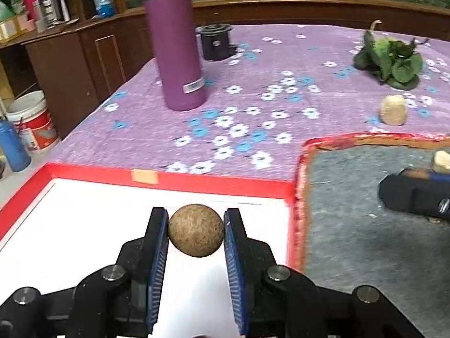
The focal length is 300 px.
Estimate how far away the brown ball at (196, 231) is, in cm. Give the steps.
Physical span: about 2.1 cm
Opposite edges: (196, 203), (196, 257)
Span in the image = 257 - 203 = 54 px
Depth = focal length * physical span / span in the image = 300 * 2.1 / 54 = 11.7 cm
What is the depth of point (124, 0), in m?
1.41
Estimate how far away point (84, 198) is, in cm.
28.8
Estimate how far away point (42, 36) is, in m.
1.40
